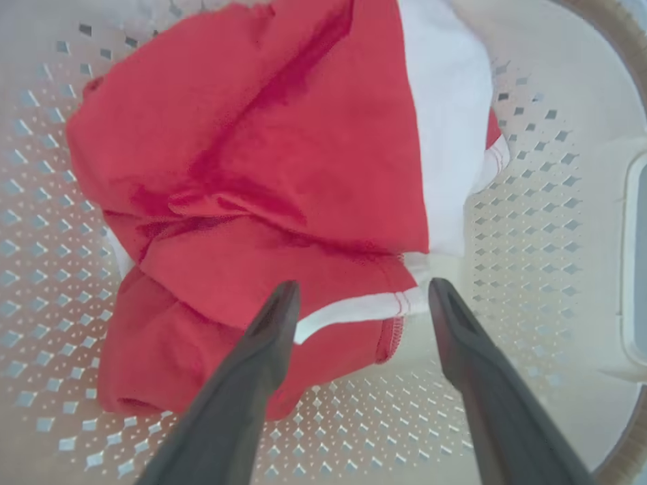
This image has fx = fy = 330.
Q: How far away from the viewer does the surface at (210, 244) sit? Tell me briefly.
A: The surface at (210, 244) sits about 19cm away.
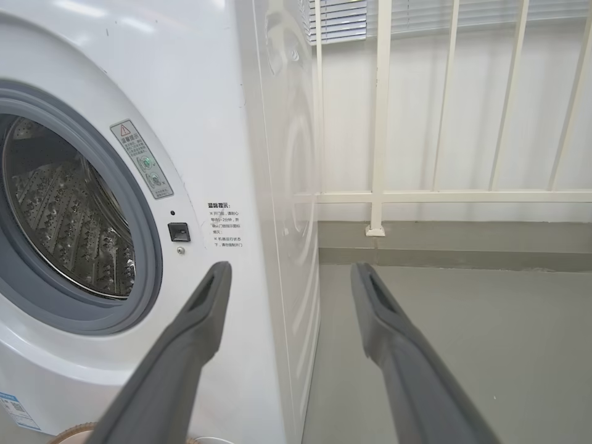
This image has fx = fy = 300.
Q: How far away from the viewer does the surface at (102, 147) sit? Tell me briefly.
A: The surface at (102, 147) sits about 31cm away.
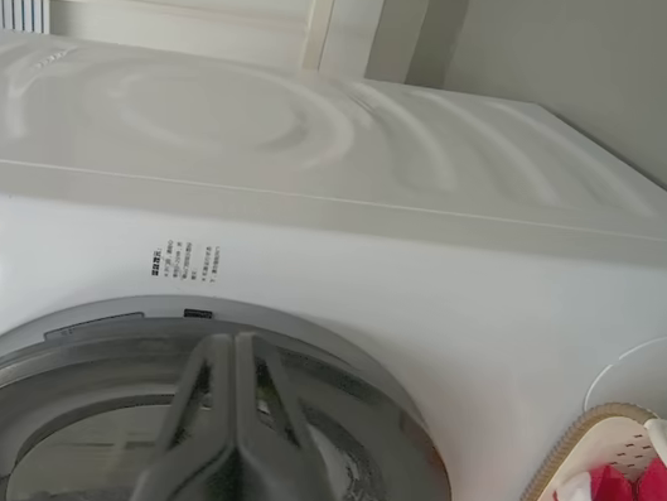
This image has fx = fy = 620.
Q: How far away from the viewer does the surface at (343, 125) sit? Tell me briefly.
A: The surface at (343, 125) sits about 72cm away.
